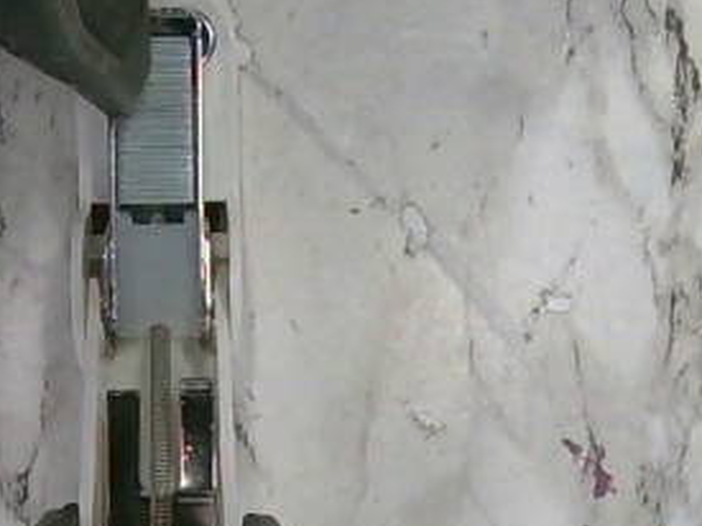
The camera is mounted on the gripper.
- The spot at (294, 123) and the spot at (77, 57): which is further from the camera?
- I think the spot at (294, 123).
- Estimate depth: the spot at (565, 100). Use inches.
- About 7.6 inches from the camera.
- What is the Euclidean distance between the spot at (276, 320) and the spot at (294, 123) in inches?
- My estimate is 1.4 inches.
- Please report the distance between the lens and the spot at (481, 414). Use inches.
- Estimated at 7.7 inches.
- camera to the spot at (276, 320) distance pls
Use inches.
- 7.3 inches or so.
- What's the distance to the spot at (276, 72) from the camera position in inches?
- The depth is 7.2 inches.
